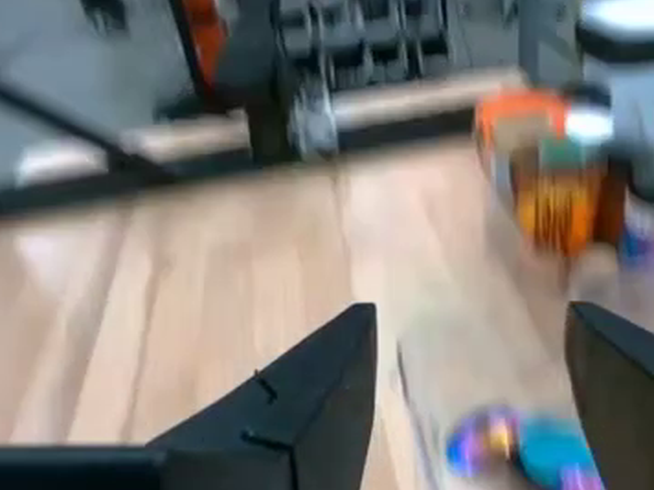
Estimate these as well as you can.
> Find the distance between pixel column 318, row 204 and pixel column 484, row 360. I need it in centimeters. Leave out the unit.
28.8
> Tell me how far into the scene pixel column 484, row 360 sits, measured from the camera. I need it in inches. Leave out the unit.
18.2
